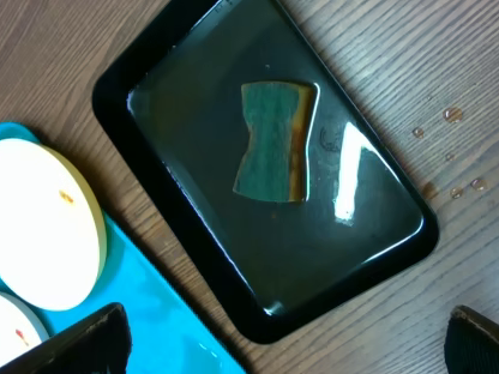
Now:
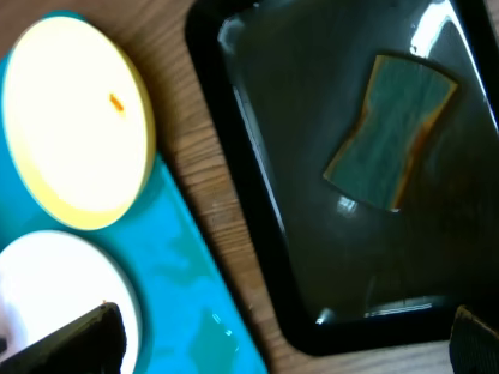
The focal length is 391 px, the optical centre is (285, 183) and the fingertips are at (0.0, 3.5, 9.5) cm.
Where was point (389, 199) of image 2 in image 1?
[286, 192]
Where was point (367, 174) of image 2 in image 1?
[262, 178]
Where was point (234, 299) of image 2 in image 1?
[203, 319]
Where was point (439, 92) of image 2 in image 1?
[291, 98]
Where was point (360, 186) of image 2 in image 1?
[260, 189]
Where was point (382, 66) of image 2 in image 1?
[245, 92]
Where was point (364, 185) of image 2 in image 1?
[262, 187]
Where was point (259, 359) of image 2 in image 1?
[239, 366]
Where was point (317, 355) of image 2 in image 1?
[274, 341]
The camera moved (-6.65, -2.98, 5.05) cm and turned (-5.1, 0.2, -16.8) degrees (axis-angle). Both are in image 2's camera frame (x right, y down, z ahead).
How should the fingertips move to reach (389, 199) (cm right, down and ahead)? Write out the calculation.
Match in image 1: (286, 192)
Lens distortion: small
With the camera's turn undone = (286, 192) rotated by (5.1, -0.2, 16.8) degrees = (287, 157)
Shift in x = 287 - 389 = -102 px
Pixels from centre = 287 - 285 = 2 px
Depth = (focal length * move right - pixels from centre * move ahead) / shift = (391 * (-6.65) - 2 * 5.05) / (-102) = (-2600.15 - 10.1) / (-102) = -2610.25 / (-102) = 25.6 cm
Right of the camera = (x - centre x) * depth / focal length = (389 - 285) * 25.6 / 391 = 6.8 cm
Down from the camera = (y - centre y) * depth / focal length = (199 - 183) * 25.6 / 391 = 1.0 cm
Offset = (right, down, depth) - fingertips = (6.8, 1.0, 25.6) - (0.0, 3.5, 9.5) = (6.8, -2.5, 16.1) cm
If I closed now, would that point be between the fingertips? no
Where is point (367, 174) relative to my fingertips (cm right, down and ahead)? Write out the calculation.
Match in image 1: (262, 178)
Lens distortion: small
With the camera's turn undone = (262, 178) rotated by (5.1, -0.2, 16.8) degrees = (268, 137)
Shift in x = 268 - 367 = -99 px
Pixels from centre = 268 - 285 = -17 px
Depth = (focal length * move right - pixels from centre * move ahead) / shift = (391 * (-6.65) - (-17) * 5.05) / (-99) = (-2600.15 - (-85.85)) / (-99) = -2514.3 / (-99) = 25.4 cm
Right of the camera = (x - centre x) * depth / focal length = (367 - 285) * 25.4 / 391 = 5.3 cm
Down from the camera = (y - centre y) * depth / focal length = (174 - 183) * 25.4 / 391 = -0.6 cm
Offset = (right, down, depth) - fingertips = (5.3, -0.6, 25.4) - (0.0, 3.5, 9.5) = (5.3, -4.1, 15.9) cm
If I closed now, would that point be between the fingertips? no
